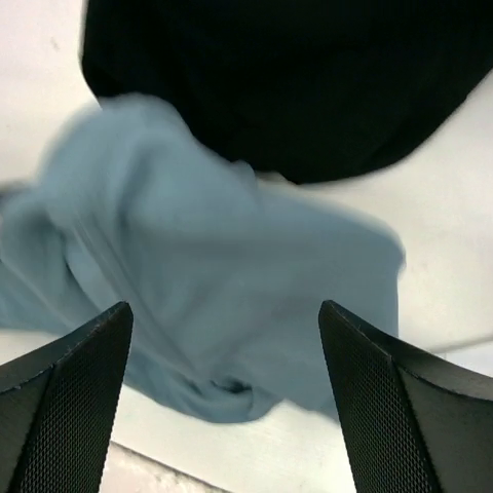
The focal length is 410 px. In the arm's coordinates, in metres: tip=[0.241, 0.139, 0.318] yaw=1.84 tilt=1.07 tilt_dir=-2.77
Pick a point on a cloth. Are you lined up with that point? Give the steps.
Cloth: pixel (311, 91)
Spot straight below the gripper: (248, 309)
Error right in the picture ≈ 0.045 m
Error up in the picture ≈ 0.223 m
Picture right, in the arm's axes = (cos(yaw), sin(yaw)) = (cos(1.84), sin(1.84)) = (-0.266, 0.964)
Picture up, in the arm's axes = (-sin(yaw), cos(yaw)) = (-0.964, -0.266)
Move = error right × picture right + error up × picture up = 0.045 × (-0.266, 0.964) + 0.223 × (-0.964, -0.266) = (-0.227, -0.016) m
New position = tip + move = (0.241, 0.139) + (-0.227, -0.016) = (0.014, 0.123) m
Distance to move = √((-0.227)² + (-0.016)²) = 0.228 m
Lined up (within 0.02 m)? 0.228 ≥ 0.02, so no
